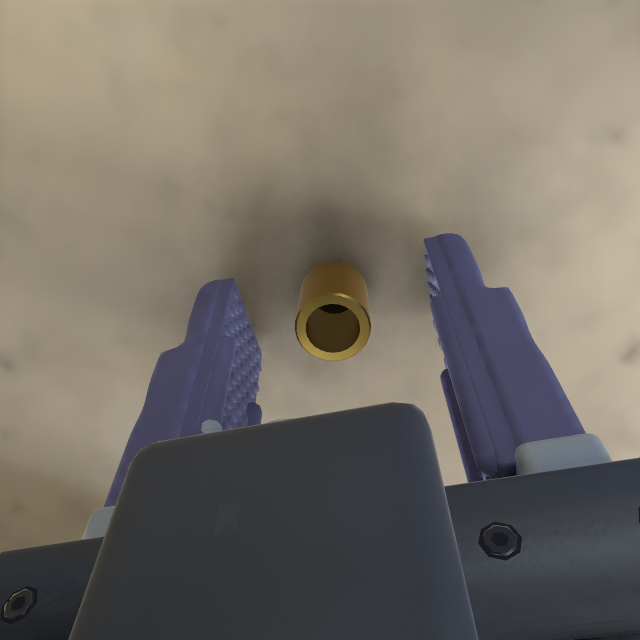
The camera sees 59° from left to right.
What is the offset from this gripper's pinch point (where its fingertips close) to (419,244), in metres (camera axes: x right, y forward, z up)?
(0.023, 0.000, 0.015)

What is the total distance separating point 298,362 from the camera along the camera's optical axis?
0.576ft

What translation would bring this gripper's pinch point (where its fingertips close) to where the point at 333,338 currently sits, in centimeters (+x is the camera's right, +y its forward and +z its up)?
(-0.1, -0.5, -1.1)

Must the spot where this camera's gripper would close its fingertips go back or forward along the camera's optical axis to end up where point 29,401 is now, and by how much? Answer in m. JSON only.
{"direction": "forward", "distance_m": 0.028}

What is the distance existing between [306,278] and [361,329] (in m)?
0.026

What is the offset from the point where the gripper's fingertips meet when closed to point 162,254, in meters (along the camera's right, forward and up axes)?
(-0.050, 0.004, 0.013)

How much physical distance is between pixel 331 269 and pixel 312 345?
0.023 meters

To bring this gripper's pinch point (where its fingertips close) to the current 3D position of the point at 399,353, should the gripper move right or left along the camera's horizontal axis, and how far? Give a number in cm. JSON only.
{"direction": "right", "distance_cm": 2.0}

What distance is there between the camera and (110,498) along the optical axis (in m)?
0.097

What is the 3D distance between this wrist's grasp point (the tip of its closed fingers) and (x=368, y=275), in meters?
0.012

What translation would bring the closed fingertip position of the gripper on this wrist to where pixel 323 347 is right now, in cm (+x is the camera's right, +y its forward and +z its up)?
(-0.4, -1.0, -1.3)

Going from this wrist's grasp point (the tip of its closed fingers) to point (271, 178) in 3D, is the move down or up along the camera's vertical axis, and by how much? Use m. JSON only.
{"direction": "up", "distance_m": 0.032}

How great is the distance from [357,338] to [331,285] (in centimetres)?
1.5

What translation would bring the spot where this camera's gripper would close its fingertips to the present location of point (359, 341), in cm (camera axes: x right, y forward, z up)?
(0.5, -1.4, -1.1)

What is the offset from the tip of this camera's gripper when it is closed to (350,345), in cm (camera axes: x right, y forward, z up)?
(0.3, -1.2, -1.2)

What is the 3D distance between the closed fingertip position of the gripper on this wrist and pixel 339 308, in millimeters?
9

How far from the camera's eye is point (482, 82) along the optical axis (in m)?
0.139

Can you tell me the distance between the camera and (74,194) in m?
0.155

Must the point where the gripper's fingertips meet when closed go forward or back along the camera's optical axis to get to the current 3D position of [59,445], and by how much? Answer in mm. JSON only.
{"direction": "forward", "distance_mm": 35}

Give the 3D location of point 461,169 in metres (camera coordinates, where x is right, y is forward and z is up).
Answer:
(0.037, 0.148, 0.040)
